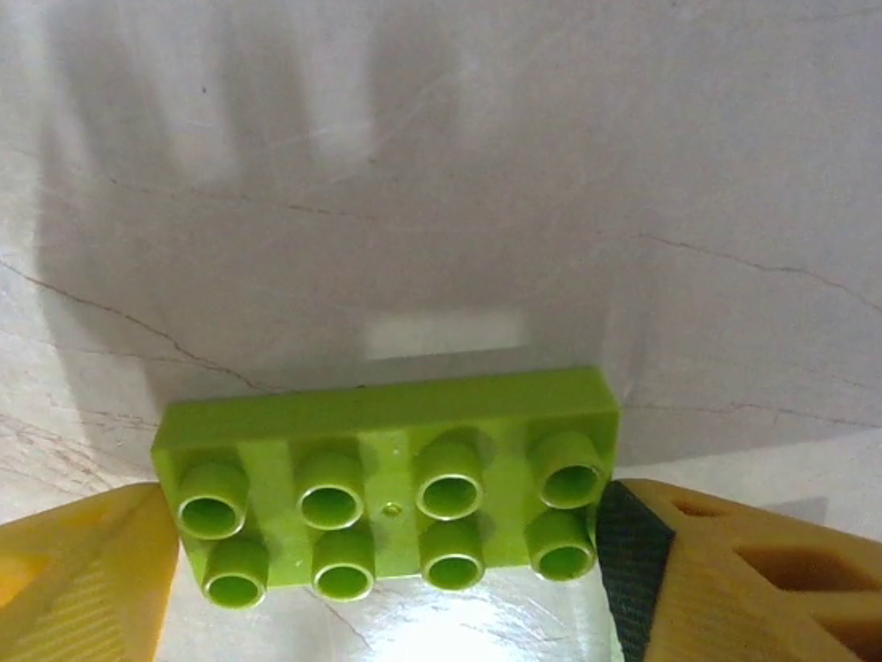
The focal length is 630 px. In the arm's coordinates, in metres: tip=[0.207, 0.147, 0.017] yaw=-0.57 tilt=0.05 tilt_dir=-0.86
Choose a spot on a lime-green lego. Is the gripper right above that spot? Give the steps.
Lime-green lego: pixel (445, 480)
Going straight down, the gripper lands at: (388, 516)
Error right in the image ≈ 0.008 m
Error up in the image ≈ 0.008 m
Image right, in the arm's axes = (cos(yaw), sin(yaw)) = (cos(-0.57), sin(-0.57)) = (0.842, -0.540)
Image up, in the arm's axes = (-sin(yaw), cos(yaw)) = (0.540, 0.842)
Move = error right × image right + error up × image up = 0.008 × (0.842, -0.540) + 0.008 × (0.540, 0.842) = (0.011, 0.002) m
Goal = tip + move = (0.207, 0.147) + (0.011, 0.002) = (0.218, 0.149) m
Length of the move = √(0.011² + 0.002²) = 0.011 m
Lined up (within 0.02 m)? 0.011 < 0.02, so yes
